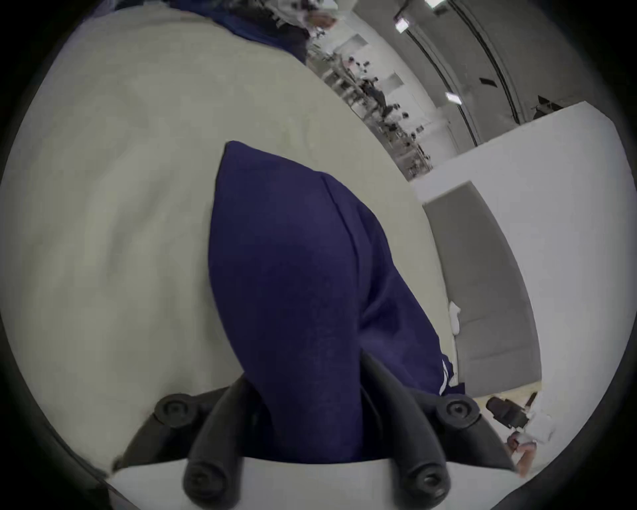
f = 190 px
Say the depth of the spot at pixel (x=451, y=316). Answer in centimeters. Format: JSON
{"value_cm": 62}
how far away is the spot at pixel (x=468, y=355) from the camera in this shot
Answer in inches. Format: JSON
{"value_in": 21}
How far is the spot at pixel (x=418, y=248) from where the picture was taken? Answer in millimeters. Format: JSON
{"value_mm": 509}
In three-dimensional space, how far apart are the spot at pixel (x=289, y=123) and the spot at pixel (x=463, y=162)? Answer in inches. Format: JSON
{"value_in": 63}
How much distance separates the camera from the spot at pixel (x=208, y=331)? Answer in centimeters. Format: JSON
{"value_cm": 9}
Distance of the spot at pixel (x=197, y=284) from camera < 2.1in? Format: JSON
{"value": false}
